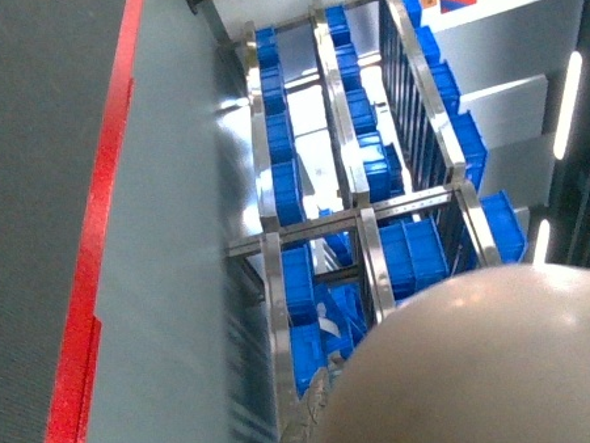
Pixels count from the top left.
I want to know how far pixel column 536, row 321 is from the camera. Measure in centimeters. Close to 6.9 cm.
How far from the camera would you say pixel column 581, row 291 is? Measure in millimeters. 72 mm, roughly.
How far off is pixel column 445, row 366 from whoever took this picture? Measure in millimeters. 70 mm.
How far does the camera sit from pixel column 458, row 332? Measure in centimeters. Roughly 7.2 cm from the viewpoint.
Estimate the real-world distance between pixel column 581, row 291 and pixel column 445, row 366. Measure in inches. Close to 0.9 in.
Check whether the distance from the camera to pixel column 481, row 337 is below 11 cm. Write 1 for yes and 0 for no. 1
